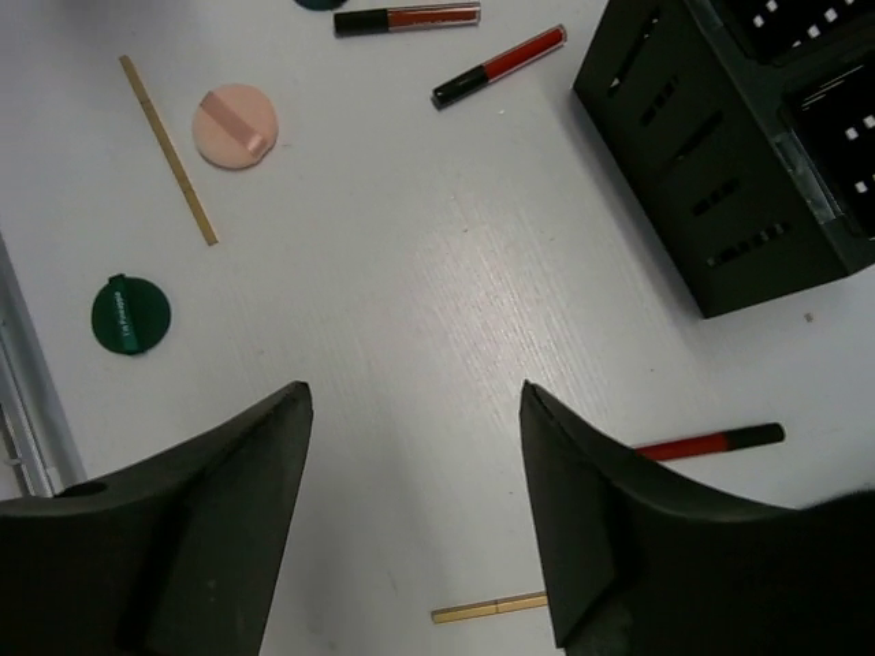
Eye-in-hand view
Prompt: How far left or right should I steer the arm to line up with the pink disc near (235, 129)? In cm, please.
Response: left 13.3 cm

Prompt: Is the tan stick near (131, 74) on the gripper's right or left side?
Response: left

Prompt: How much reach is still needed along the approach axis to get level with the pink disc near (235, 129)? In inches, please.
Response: about 10.1 in

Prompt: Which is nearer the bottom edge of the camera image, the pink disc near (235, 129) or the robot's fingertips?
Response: the robot's fingertips

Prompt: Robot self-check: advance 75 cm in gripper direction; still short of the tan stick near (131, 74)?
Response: nope

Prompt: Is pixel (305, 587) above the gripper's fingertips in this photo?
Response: nope

